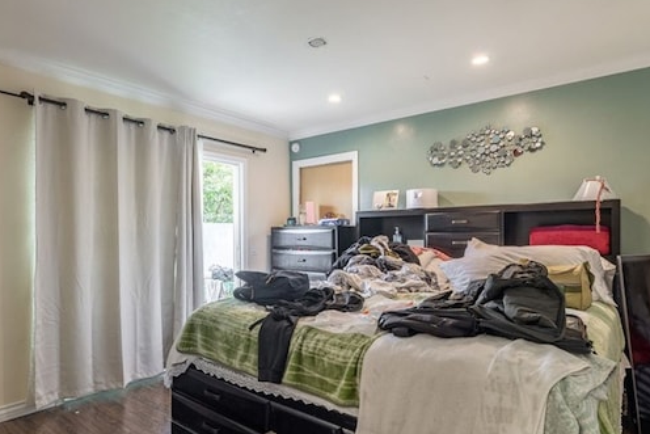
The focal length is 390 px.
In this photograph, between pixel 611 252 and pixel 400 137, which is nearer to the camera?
pixel 611 252

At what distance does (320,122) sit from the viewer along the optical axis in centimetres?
474

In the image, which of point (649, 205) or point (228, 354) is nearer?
point (228, 354)

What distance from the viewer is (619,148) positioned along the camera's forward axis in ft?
10.8

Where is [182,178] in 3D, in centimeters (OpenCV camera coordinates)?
(-136, -36, 365)

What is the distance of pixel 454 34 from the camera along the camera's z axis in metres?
2.70

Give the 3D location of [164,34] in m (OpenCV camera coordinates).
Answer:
(-1.06, -1.19, 2.54)

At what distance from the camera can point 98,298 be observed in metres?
3.05

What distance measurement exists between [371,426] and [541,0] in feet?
7.99

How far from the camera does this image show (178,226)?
361 centimetres

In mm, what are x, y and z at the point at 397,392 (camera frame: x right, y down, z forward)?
(263, 648, 1439)

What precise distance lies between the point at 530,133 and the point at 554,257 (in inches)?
54.5

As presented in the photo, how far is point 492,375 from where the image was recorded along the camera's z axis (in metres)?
1.30

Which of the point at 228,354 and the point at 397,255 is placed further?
the point at 397,255

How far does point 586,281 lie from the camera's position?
90.2 inches

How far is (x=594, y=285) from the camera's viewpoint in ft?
8.62

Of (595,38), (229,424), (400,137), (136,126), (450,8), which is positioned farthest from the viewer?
(400,137)

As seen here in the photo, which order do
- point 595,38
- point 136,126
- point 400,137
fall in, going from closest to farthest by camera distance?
point 595,38, point 136,126, point 400,137

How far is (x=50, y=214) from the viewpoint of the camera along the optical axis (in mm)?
2763

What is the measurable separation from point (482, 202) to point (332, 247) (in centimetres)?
155

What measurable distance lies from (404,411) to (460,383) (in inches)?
9.1

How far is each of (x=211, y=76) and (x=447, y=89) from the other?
6.97 ft

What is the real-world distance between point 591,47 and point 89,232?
3986mm
